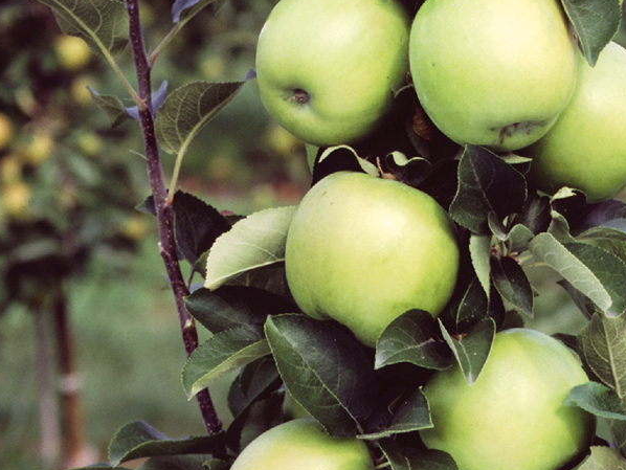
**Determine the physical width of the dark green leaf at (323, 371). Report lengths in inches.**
Approximately 1.4 inches.

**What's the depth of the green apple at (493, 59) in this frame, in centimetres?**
Approximately 53.2 centimetres.

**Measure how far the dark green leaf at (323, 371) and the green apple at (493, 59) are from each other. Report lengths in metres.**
Approximately 0.150 metres.

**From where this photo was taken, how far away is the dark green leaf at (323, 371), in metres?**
Approximately 0.548 metres.

